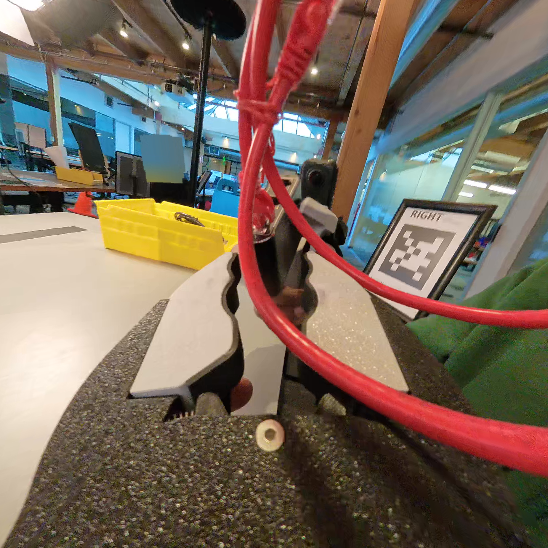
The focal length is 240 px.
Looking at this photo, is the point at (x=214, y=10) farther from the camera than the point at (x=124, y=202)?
Yes.
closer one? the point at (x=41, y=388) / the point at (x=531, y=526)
The point at (x=531, y=526) is in front.
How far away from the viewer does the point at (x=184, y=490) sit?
It's 4.2 cm away.
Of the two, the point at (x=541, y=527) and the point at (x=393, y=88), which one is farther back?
The point at (x=393, y=88) is farther.
